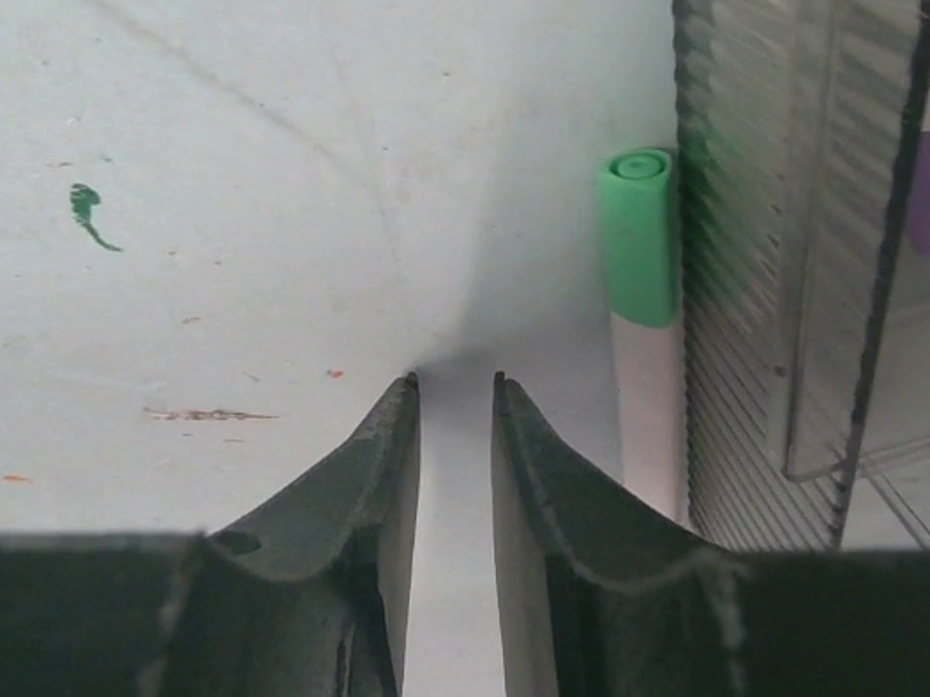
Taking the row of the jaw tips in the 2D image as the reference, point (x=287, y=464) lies below it.
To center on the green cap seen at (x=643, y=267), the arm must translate right.
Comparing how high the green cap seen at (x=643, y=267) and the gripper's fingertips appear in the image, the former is higher.
